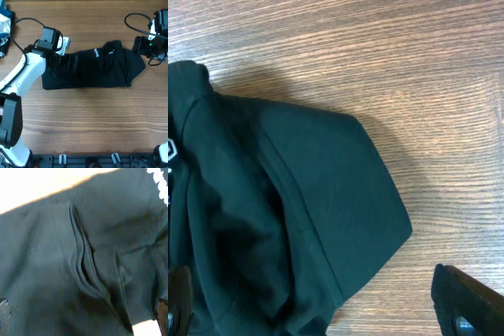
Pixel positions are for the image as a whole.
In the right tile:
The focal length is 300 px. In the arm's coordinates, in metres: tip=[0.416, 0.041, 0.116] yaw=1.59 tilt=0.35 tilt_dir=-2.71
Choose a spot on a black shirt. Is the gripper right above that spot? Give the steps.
Black shirt: pixel (257, 205)
Where the gripper would land: (343, 203)
Error right in the picture ≈ -0.053 m
Error up in the picture ≈ 0.000 m
Picture right, in the arm's axes = (cos(yaw), sin(yaw)) = (cos(1.59), sin(1.59)) = (-0.019, 1.000)
Picture up, in the arm's axes = (-sin(yaw), cos(yaw)) = (-1.000, -0.019)
Move = error right × picture right + error up × picture up = -0.053 × (-0.019, 1.000) + 0.000 × (-1.000, -0.019) = (0.001, -0.053) m
Goal = tip + move = (0.416, 0.041) + (0.001, -0.053) = (0.417, -0.012) m
Length of the move = √(0.001² + (-0.053)²) = 0.053 m
Lined up (within 0.02 m)? 0.053 ≥ 0.02, so no
